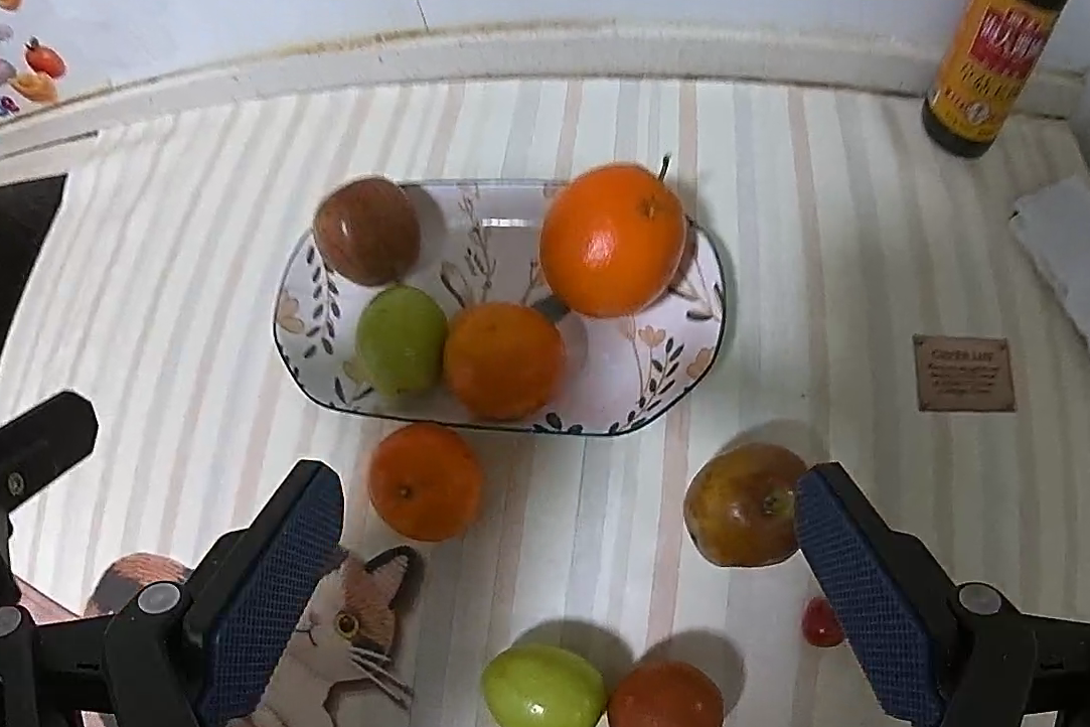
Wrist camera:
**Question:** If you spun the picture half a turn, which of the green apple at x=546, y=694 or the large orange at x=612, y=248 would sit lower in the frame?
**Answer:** The large orange.

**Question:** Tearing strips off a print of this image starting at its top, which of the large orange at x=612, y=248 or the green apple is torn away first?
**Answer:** The large orange.

